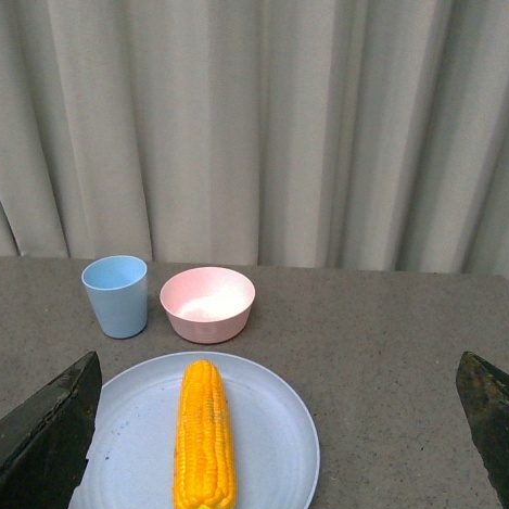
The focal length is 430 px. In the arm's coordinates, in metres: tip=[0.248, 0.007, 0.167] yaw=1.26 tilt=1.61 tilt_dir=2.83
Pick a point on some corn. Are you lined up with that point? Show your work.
Corn: at (204, 453)
Where the gripper would land, going straight down: below the picture
Error right in the picture ≈ -0.039 m
Error up in the picture ≈ 0.154 m
Picture right, in the arm's axes = (cos(yaw), sin(yaw)) = (cos(1.26), sin(1.26)) = (0.306, 0.952)
Picture up, in the arm's axes = (-sin(yaw), cos(yaw)) = (-0.952, 0.306)
Move = error right × picture right + error up × picture up = -0.039 × (0.306, 0.952) + 0.154 × (-0.952, 0.306) = (-0.159, 0.010) m
Target = tip + move = (0.248, 0.007) + (-0.159, 0.010) = (0.089, 0.017) m
Distance to move = √((-0.159)² + 0.010²) = 0.159 m
Lined up (within 0.02 m)? 0.159 ≥ 0.02, so no
